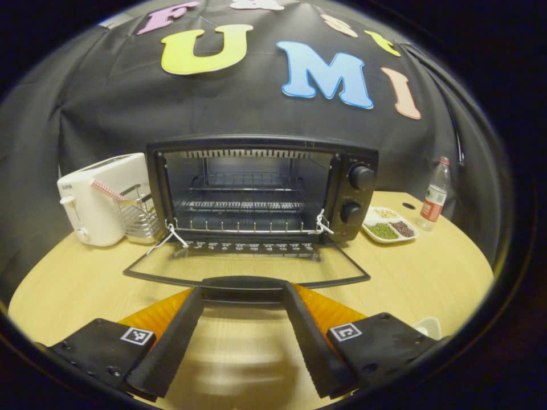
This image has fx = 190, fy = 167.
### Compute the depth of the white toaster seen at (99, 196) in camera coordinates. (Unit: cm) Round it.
The white toaster seen at (99, 196) sits about 21 centimetres away.

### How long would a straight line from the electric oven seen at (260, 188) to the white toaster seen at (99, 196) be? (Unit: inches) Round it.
They're about 14 inches apart.

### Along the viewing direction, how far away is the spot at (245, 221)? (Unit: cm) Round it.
Looks like 33 centimetres.

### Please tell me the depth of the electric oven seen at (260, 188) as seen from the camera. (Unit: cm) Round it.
The electric oven seen at (260, 188) sits about 44 centimetres away.

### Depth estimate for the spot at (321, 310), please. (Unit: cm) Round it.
Depth: 10 centimetres.

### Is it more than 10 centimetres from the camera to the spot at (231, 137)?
Yes

